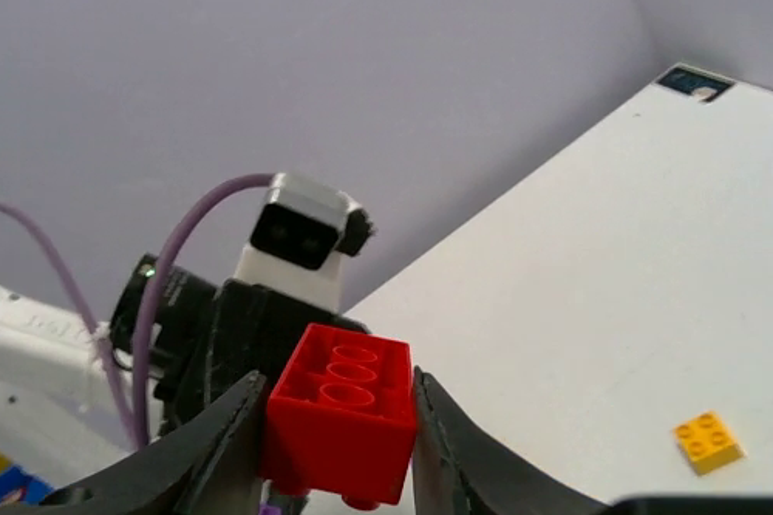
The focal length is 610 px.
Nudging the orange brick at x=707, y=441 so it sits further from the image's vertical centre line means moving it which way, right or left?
Right.
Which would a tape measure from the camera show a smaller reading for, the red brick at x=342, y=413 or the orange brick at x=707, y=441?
The red brick.
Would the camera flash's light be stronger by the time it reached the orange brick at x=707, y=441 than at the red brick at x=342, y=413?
No.
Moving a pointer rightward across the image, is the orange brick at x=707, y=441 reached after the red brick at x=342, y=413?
Yes.
